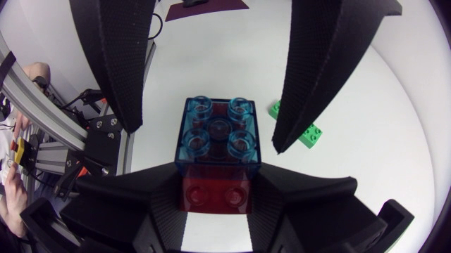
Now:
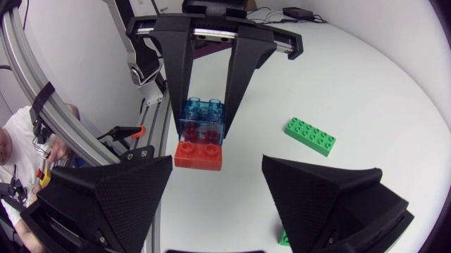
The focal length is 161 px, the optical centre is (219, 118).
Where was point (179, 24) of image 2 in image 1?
moved
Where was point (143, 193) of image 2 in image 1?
on the gripper
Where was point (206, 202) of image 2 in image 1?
hidden
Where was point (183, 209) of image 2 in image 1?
hidden
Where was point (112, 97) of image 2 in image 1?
hidden
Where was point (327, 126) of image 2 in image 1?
hidden
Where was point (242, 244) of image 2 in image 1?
[216, 228]
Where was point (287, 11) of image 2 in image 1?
out of view
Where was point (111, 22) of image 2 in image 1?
out of view
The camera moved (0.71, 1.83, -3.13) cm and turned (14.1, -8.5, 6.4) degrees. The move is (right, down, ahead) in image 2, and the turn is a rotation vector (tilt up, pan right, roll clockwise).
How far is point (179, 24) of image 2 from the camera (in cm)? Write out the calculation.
In image 1: it moved, so can't triangulate
Depth: about 10.5 cm
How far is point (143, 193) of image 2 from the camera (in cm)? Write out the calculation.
In image 1: it moves with the camera, so can't triangulate
Depth: about 6.5 cm
